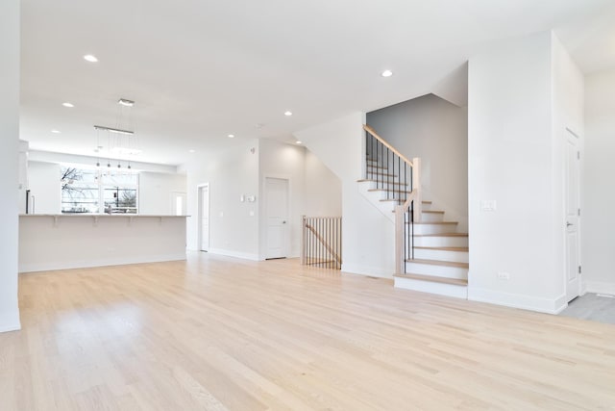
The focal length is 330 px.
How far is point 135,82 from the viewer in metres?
4.66

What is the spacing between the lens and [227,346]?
2615 mm

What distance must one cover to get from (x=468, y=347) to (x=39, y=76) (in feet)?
19.4

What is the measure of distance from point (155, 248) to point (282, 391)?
6639 mm

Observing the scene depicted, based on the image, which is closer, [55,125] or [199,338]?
[199,338]

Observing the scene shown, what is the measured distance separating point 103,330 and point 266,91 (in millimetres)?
3766

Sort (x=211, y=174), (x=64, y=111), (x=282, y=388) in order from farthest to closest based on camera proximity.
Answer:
(x=211, y=174), (x=64, y=111), (x=282, y=388)

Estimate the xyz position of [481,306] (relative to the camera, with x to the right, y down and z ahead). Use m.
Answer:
(1.98, 1.14, 3.75)

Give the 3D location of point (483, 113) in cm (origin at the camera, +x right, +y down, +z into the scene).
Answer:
(214, -112, 401)

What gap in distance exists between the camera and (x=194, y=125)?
22.9ft

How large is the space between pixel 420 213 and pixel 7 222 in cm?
493

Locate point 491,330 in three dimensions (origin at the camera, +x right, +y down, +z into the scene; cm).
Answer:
(165, 112, 297)

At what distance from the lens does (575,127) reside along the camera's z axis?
13.9 feet

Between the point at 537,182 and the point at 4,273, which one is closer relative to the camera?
the point at 4,273

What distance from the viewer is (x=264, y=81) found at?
4695mm

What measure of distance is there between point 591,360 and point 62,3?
514cm

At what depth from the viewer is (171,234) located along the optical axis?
7.90 meters

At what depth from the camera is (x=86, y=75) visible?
442 cm

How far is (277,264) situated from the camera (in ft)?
24.0

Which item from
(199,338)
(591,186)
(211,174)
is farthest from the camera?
(211,174)

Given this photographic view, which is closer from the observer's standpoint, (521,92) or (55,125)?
(521,92)

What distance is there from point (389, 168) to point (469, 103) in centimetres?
301

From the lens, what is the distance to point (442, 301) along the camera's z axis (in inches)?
157
